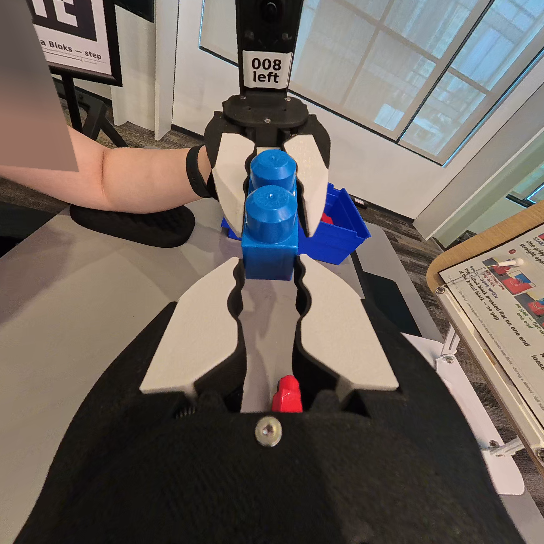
As far as I can tell, the spot at (390,234) is 273 centimetres from the camera.
Given the spot at (94,229) and the spot at (377,10), the farther one from the lens is the spot at (377,10).
Of the spot at (132,322) and the spot at (231,53), the one farther from the camera is the spot at (231,53).
The distance from the camera to the spot at (71,315) is 27 centimetres.
